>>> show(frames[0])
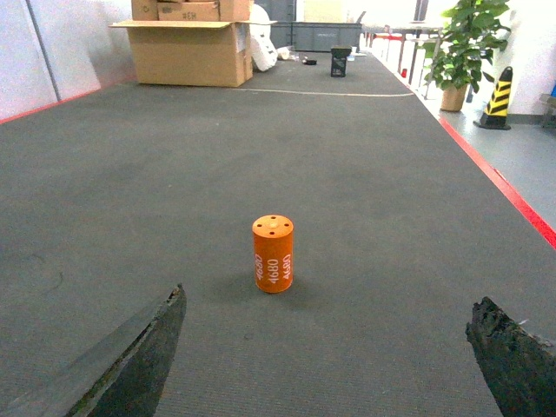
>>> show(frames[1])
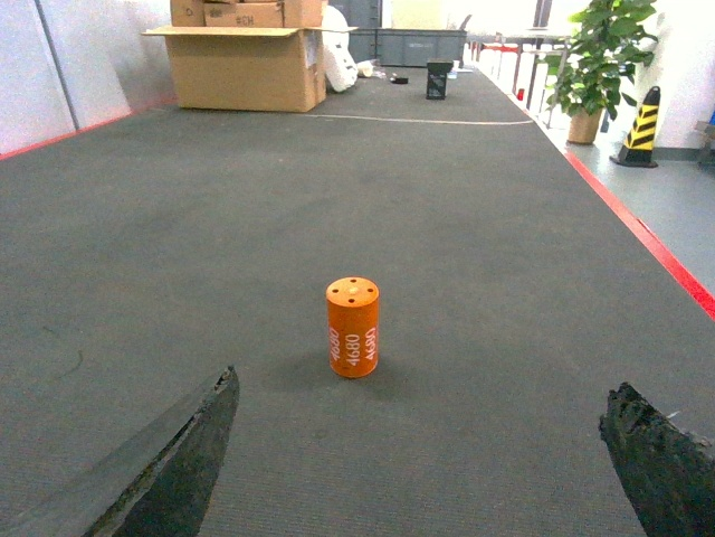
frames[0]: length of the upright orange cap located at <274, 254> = 9 cm
